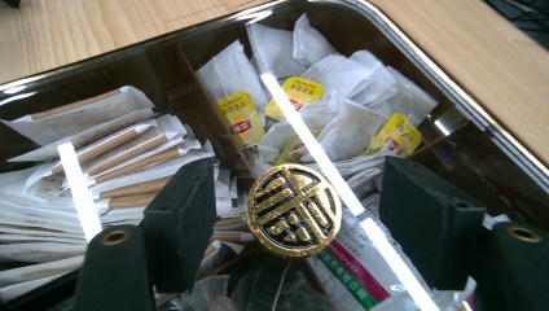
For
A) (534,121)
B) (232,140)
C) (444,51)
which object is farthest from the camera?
(444,51)

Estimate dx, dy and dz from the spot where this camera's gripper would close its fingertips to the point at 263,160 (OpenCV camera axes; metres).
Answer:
(-0.014, -0.004, 0.038)

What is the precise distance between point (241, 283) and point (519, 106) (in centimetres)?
27.2

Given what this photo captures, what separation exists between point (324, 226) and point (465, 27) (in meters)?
0.298

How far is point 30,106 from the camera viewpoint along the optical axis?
14.2cm

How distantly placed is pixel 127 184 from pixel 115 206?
0.014 m

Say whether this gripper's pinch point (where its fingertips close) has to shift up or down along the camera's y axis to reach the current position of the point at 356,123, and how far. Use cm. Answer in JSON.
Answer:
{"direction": "up", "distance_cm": 2.4}

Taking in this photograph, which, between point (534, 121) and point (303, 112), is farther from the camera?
point (534, 121)

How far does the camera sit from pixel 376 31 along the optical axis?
0.186 m

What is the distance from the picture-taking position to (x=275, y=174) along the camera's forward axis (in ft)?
0.341

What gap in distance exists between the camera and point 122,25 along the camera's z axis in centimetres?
24.6

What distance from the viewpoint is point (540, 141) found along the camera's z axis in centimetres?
22.3

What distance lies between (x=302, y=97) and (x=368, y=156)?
0.051 meters

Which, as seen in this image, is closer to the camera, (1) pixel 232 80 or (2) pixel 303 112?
(2) pixel 303 112

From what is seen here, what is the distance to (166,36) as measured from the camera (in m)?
0.161

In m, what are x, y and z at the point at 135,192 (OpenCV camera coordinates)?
(-0.067, 0.018, 0.136)

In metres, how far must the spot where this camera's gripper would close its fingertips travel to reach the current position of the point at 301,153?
0.041

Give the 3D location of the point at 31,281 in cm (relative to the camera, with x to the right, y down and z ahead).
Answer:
(-9.3, 4.9, 10.8)

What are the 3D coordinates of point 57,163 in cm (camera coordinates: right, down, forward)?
(-11.3, 0.5, 14.6)

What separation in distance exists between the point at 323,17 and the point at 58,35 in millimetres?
219

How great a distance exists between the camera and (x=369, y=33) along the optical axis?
0.191 metres

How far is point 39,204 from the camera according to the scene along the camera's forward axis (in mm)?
129

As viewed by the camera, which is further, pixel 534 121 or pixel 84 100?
pixel 534 121

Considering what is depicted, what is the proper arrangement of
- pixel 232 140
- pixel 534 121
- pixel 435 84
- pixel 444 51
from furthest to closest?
1. pixel 444 51
2. pixel 534 121
3. pixel 435 84
4. pixel 232 140

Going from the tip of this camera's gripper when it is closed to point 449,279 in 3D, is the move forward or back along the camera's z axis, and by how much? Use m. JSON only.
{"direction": "back", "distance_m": 0.043}

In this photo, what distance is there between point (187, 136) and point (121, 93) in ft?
0.135

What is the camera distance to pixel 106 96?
0.150 metres
